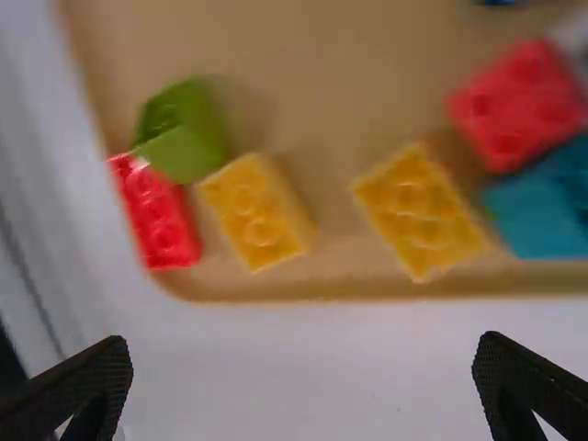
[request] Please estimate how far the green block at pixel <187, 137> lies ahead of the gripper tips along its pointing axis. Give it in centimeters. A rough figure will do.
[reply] 8 cm or so.
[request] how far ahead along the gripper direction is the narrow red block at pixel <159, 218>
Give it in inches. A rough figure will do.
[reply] 4 in in the pointing direction.
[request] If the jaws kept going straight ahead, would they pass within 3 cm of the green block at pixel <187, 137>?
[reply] No.
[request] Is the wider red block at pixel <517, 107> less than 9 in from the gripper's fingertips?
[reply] Yes.
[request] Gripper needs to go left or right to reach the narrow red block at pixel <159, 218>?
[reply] Looks like left.
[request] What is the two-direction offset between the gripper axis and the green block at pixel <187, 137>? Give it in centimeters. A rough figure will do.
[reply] Shift 5 cm to the left and 4 cm up.
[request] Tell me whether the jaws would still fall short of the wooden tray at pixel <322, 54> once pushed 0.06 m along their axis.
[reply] Yes.
